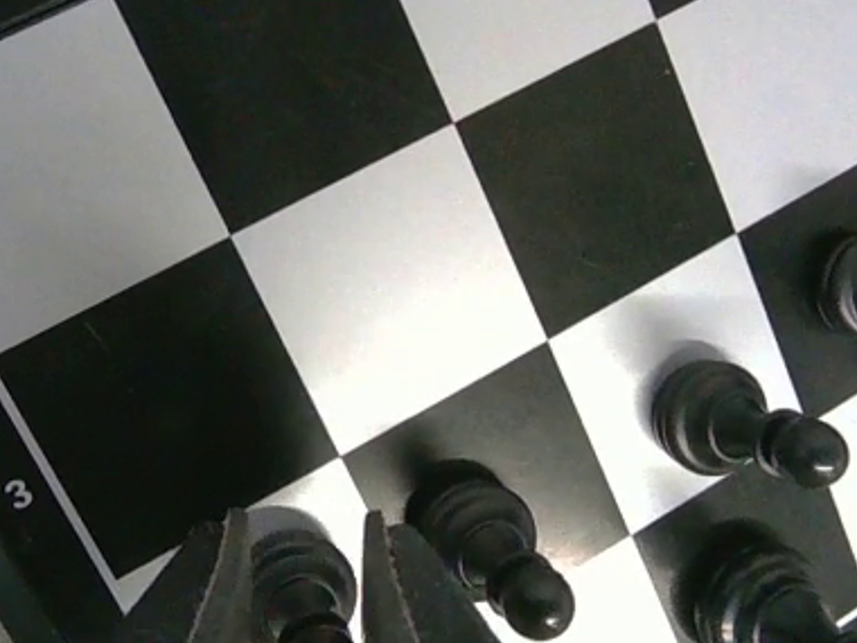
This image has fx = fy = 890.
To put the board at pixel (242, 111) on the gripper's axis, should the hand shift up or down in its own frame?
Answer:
Go up.
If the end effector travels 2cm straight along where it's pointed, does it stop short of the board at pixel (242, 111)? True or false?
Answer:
True
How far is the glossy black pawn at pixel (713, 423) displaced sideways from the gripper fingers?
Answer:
Should be 53mm right.
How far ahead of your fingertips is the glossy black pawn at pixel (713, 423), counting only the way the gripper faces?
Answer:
About 24mm, forward only.
